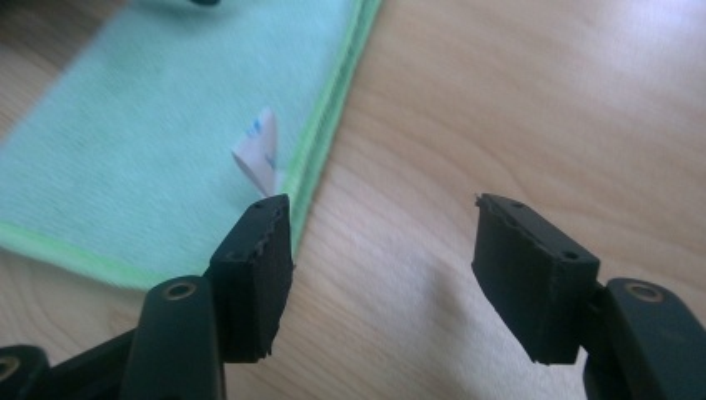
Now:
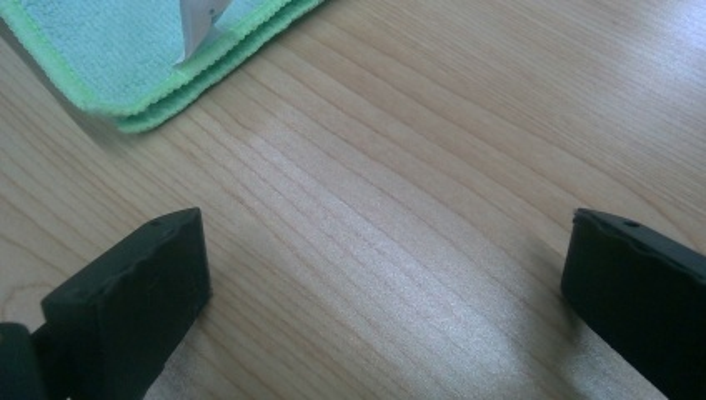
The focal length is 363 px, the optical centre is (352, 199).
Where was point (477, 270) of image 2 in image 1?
[360, 206]
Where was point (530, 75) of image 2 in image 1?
[407, 63]
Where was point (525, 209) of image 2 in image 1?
[397, 161]
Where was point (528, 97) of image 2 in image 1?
[405, 80]
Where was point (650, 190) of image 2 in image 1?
[487, 140]
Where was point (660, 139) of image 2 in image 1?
[499, 102]
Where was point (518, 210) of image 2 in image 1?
[392, 163]
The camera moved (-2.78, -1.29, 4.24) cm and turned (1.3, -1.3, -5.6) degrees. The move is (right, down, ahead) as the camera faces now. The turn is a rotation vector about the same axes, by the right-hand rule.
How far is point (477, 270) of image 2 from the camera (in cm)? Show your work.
Match in image 1: (360, 206)
Lens distortion: small
Without the rotation = (360, 206) rotated by (-1.3, 1.3, 5.6) degrees = (367, 215)
Shift in x = 367 - 477 = -110 px
Pixels from centre = 367 - 352 = 15 px
Depth = (focal length × move right - pixels from centre × move ahead) / shift = (363 × (-2.78) - 15 × 4.24) / (-110) = (-1009.14 - 63.6) / (-110) = -1072.74 / (-110) = 9.8 cm
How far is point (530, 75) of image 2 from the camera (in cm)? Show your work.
Match in image 1: (407, 63)
Lens distortion: small
Without the rotation = (407, 63) rotated by (-1.3, 1.3, 5.6) degrees = (428, 78)
Shift in x = 428 - 530 = -102 px
Pixels from centre = 428 - 352 = 76 px
Depth = (focal length × move right - pixels from centre × move ahead) / shift = (363 × (-2.78) - 76 × 4.24) / (-102) = (-1009.14 - 322.24) / (-102) = -1331.38 / (-102) = 13.1 cm
